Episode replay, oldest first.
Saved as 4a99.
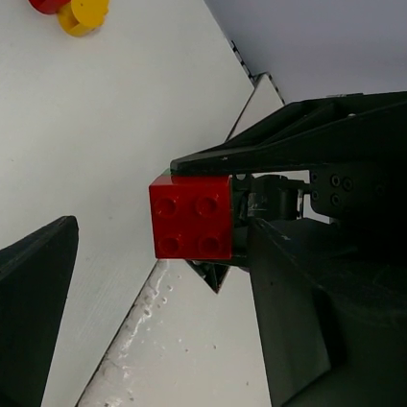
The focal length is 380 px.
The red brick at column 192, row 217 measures 3.2 cm across.
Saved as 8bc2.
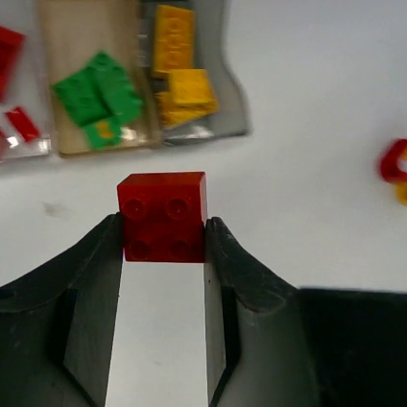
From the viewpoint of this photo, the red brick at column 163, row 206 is 13.5 cm away.
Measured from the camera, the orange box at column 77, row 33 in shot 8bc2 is 34.5 cm away.
